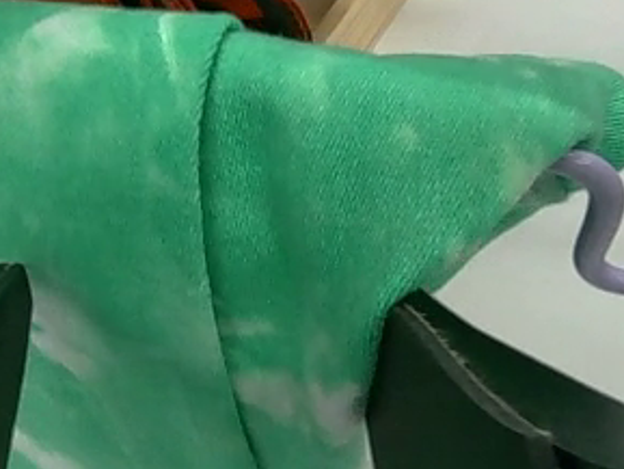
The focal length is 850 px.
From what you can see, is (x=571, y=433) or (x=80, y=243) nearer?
(x=571, y=433)

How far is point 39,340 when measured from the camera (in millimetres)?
161

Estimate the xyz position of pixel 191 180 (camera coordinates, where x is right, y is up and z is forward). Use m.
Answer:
(-0.018, 0.008, 0.124)

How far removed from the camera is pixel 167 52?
0.124 metres

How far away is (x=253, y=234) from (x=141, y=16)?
40mm

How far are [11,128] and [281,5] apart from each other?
1.046ft

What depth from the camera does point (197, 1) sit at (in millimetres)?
420

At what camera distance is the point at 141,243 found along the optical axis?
13.3 centimetres

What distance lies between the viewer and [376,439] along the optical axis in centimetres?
13.6

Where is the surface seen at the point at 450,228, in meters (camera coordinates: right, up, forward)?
(0.019, 0.001, 0.125)

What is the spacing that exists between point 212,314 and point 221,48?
4.3 centimetres

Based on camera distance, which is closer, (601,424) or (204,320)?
(601,424)

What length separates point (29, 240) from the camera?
14.2 cm

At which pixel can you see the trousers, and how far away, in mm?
[128,154], 126 mm

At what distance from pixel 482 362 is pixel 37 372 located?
10.4cm

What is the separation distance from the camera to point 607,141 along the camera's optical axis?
14.4cm

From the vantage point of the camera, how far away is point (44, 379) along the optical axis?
171mm

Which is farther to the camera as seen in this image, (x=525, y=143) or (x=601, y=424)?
(x=525, y=143)
